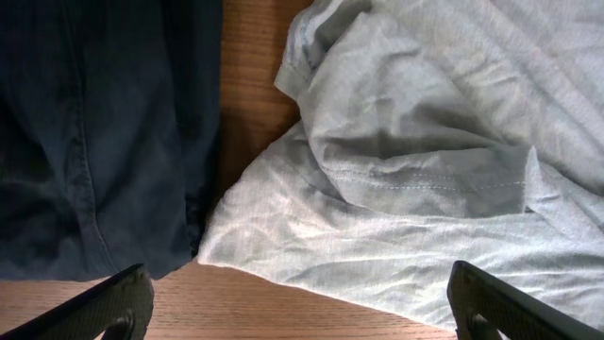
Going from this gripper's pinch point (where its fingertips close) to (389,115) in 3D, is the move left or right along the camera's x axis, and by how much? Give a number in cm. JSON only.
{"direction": "right", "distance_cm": 4.5}

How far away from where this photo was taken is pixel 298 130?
165mm

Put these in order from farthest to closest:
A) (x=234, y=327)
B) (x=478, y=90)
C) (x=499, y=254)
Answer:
(x=234, y=327)
(x=499, y=254)
(x=478, y=90)

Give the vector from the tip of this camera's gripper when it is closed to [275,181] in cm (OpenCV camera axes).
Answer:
(-1.3, -2.8, 5.6)

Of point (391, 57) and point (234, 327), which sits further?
point (234, 327)

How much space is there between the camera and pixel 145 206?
0.14 meters

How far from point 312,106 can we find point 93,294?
0.11 meters

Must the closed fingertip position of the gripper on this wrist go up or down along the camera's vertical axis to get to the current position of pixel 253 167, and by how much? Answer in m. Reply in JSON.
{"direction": "up", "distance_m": 0.035}

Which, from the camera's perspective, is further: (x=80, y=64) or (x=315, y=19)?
(x=315, y=19)

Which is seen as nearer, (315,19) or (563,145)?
(315,19)

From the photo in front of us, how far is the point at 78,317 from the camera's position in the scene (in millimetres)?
65

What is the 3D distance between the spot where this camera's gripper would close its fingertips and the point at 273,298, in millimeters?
127

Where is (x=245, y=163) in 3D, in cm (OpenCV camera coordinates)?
(-3.4, -0.4, 18.1)

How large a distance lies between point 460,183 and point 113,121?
0.558ft

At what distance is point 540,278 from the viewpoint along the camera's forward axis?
20.0cm

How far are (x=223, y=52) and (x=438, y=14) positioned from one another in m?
0.11

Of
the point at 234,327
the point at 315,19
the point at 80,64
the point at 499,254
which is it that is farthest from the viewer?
the point at 234,327

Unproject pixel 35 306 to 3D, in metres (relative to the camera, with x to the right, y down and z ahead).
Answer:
(-0.181, 0.092, 0.206)

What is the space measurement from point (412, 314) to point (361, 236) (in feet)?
0.24

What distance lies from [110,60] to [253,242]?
0.347 feet

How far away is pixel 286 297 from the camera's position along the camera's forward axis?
20.9 cm

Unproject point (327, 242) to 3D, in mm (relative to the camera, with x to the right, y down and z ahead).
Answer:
(14, 42, 178)

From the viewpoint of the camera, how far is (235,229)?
0.16 meters

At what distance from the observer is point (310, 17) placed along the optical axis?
0.14 metres

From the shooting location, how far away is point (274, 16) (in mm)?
159

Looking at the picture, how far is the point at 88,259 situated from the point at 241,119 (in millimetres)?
103

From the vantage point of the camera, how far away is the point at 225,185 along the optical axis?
0.18 m
